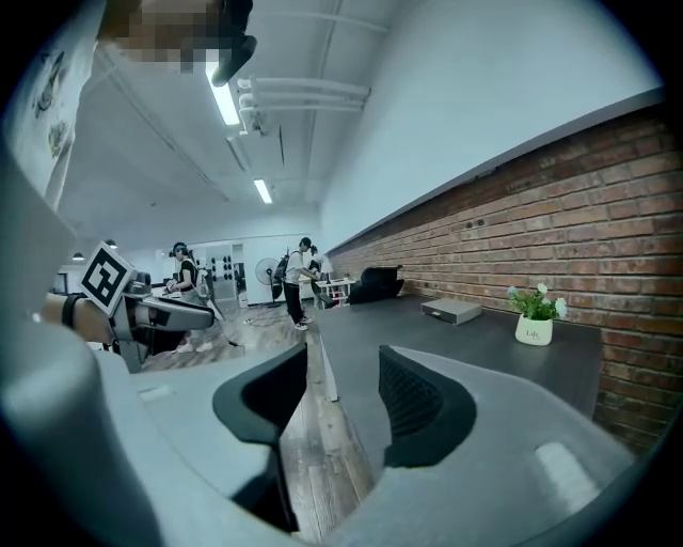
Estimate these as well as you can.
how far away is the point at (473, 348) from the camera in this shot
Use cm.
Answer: 38.1
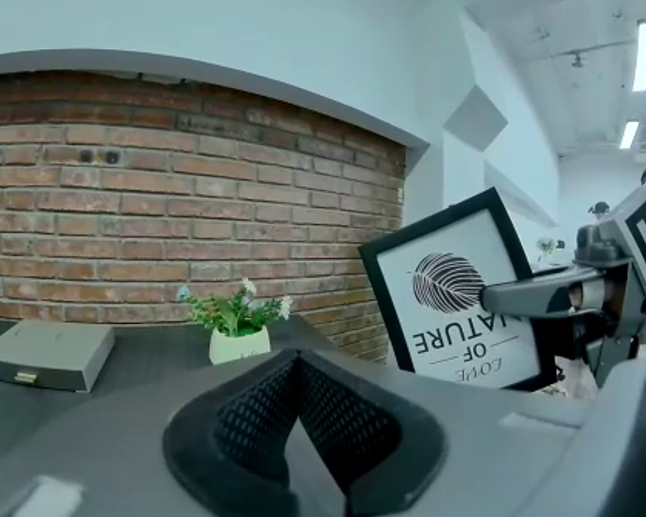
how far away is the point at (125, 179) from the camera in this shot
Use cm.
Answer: 43.6
